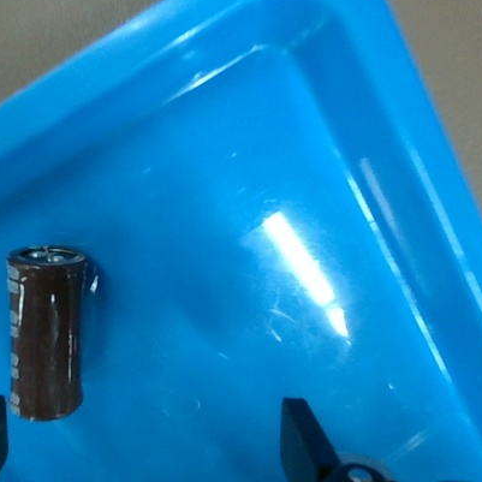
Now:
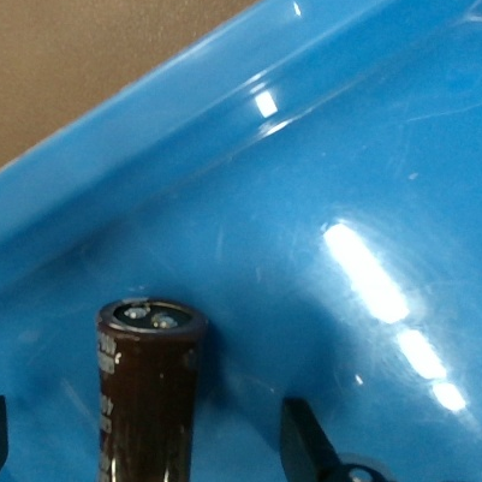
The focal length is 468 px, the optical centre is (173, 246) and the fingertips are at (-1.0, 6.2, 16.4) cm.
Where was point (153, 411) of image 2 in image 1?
[47, 320]
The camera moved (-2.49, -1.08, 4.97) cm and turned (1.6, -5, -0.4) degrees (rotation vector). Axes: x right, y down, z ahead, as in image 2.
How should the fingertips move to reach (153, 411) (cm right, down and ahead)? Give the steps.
Same point in image 1: (47, 320)
Lens distortion: small
Corrected for the turn = (47, 320) rotated by (-1.6, 5, 0.4) degrees = (89, 331)
Disparity in y = 331 - 411 = -80 px
Pixels from centre = 331 - 246 = 85 px
Depth = (focal length × move down - pixels from centre × move ahead) / disparity = (468 × (-1.08) - 85 × 4.97) / (-80) = (-505.44 - 422.45) / (-80) = -927.89 / (-80) = 11.6 cm
Right of the camera = (x - centre x) × depth / focal length = (153 - 173) × 11.6 / 468 = -0.5 cm
Down from the camera = (y - centre y) × depth / focal length = (411 - 246) × 11.6 / 468 = 4.1 cm
Offset = (right, down, depth) - fingertips = (-0.5, 4.1, 11.6) - (-1.0, 6.2, 16.4) = (0.5, -2.1, -4.8) cm
Between the fingers? no
